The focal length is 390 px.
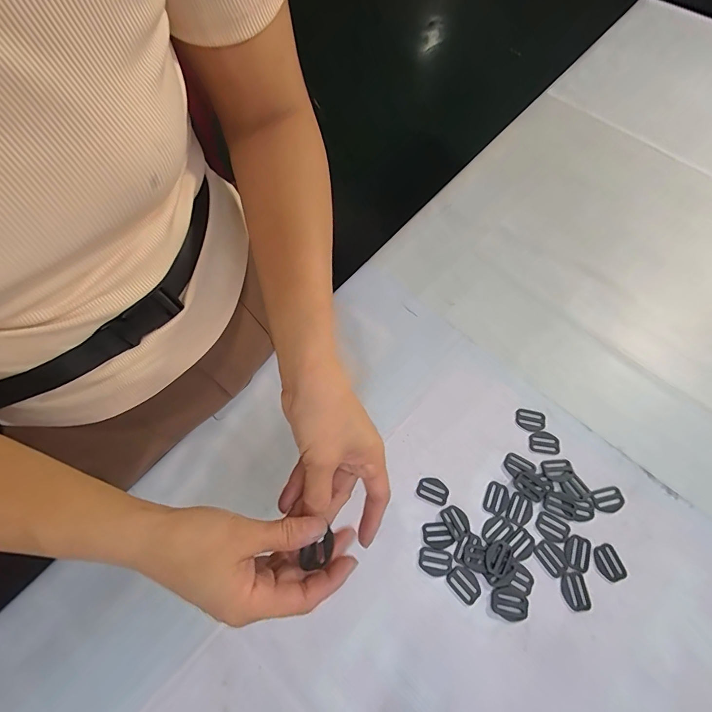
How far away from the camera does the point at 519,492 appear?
41.2cm

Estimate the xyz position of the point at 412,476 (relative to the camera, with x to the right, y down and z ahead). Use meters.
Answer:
(0.061, 0.130, 0.420)

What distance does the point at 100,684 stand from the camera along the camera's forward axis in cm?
35.4

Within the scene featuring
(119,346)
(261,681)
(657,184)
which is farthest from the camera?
(657,184)

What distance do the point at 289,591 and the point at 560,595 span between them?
0.28 m

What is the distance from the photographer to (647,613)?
36.6 centimetres

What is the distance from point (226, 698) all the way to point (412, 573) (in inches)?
7.71

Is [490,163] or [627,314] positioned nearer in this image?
[627,314]

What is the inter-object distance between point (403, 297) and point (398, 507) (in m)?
0.26

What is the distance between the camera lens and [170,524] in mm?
234

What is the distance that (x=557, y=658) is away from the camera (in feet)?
1.15

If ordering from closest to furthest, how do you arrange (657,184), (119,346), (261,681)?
1. (119,346)
2. (261,681)
3. (657,184)

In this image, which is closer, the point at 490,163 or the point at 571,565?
the point at 571,565

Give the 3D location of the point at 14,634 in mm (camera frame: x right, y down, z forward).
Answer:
(-321, 262, 364)

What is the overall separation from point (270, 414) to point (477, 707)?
13.09 inches

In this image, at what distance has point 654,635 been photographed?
1.183ft

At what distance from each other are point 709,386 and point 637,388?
89mm

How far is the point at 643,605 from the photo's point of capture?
1.211 ft

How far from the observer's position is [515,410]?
449mm

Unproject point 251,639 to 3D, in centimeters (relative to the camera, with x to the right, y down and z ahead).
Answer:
(-9.5, 25.8, 35.3)

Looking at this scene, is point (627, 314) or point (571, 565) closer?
point (571, 565)

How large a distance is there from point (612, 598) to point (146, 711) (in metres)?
0.44

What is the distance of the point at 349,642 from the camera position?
1.166ft
